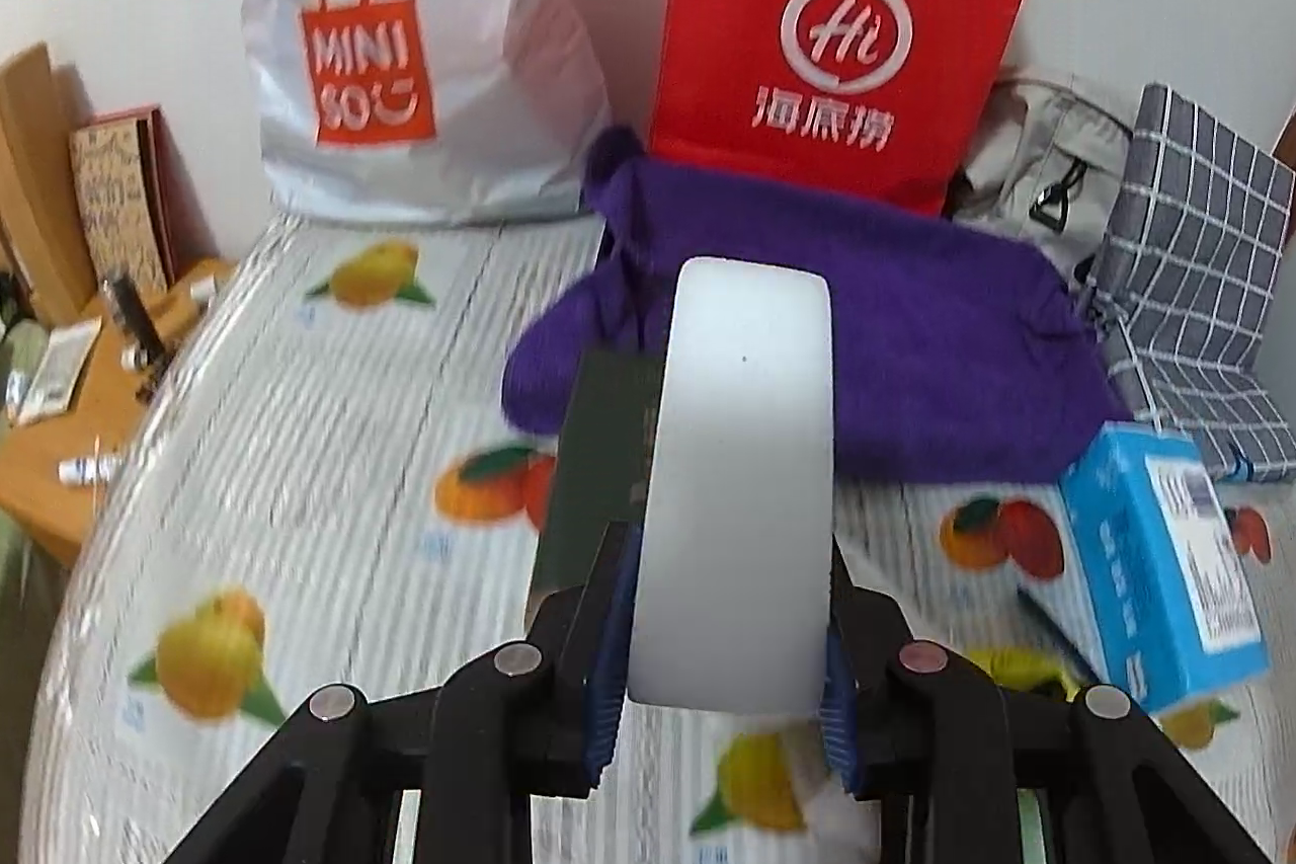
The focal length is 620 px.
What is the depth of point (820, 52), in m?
0.355
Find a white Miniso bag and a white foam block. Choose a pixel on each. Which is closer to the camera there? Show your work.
White Miniso bag: at (420, 51), depth ≈ 26.2 cm
White foam block: at (729, 623), depth ≈ 8.9 cm
Comparison: 8.9 < 26.2
Answer: white foam block
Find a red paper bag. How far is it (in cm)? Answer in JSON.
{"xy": [841, 10], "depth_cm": 33.2}
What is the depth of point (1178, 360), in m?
0.443
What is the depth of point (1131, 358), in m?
0.381
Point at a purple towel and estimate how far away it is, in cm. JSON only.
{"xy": [966, 362], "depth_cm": 38.4}
